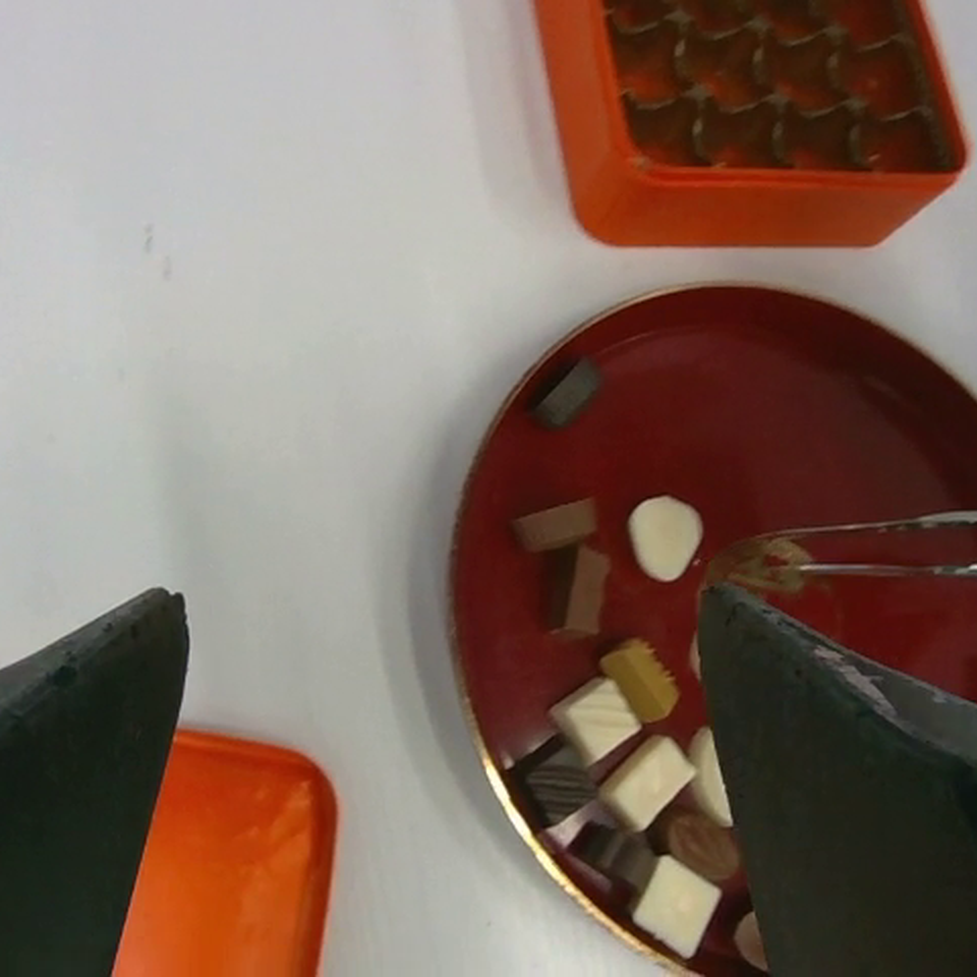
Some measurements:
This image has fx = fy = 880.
**If a hook dragged the orange lid horizontally until it reached the nearer side edge of the picture, would it move right or left?
[1] left
[2] right**
1

**In the picture, is moving to the red plate located at x=776, y=416 from the centre a move away from or towards the left edge?
[1] towards
[2] away from**
2

**If the orange lid were pushed a little toward the right edge of the frame, would it get farther from the centre?
[1] no
[2] yes**
1

